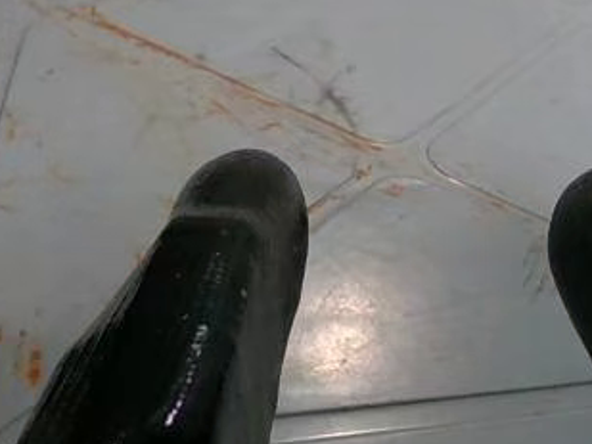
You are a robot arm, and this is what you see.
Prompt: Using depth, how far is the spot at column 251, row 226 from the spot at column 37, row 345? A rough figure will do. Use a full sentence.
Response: The 3D distance between the spot at column 251, row 226 and the spot at column 37, row 345 comes to 8 centimeters.

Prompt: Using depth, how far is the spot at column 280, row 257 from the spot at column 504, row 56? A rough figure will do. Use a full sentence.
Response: The 3D distance between the spot at column 280, row 257 and the spot at column 504, row 56 comes to 16 centimeters.

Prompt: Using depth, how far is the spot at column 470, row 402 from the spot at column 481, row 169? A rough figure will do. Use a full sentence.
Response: The 3D distance between the spot at column 470, row 402 and the spot at column 481, row 169 comes to 7 centimeters.

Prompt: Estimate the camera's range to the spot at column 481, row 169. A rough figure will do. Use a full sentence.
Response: The distance from the camera to the spot at column 481, row 169 is 18 centimeters.

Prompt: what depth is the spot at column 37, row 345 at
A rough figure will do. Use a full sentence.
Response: The estimated depth of the spot at column 37, row 345 from the camera is 14 centimeters.

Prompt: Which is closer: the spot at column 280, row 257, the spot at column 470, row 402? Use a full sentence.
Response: In the depth comparison of the spot at column 280, row 257 and the spot at column 470, row 402, the closer one is the spot at column 280, row 257.

